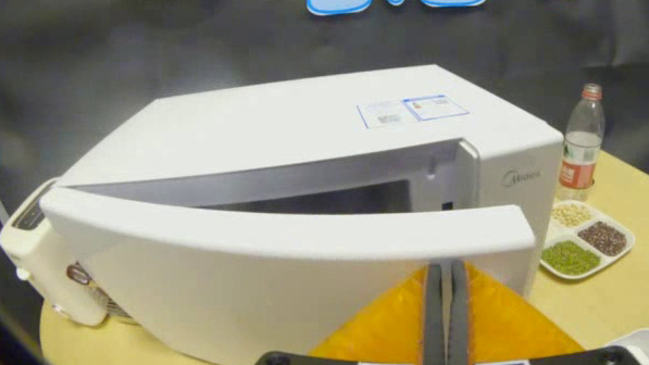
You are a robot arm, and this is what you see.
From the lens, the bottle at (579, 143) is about 43.1 centimetres away.
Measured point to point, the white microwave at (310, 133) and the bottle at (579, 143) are 43.2 centimetres apart.
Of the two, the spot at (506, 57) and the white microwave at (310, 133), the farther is the spot at (506, 57).
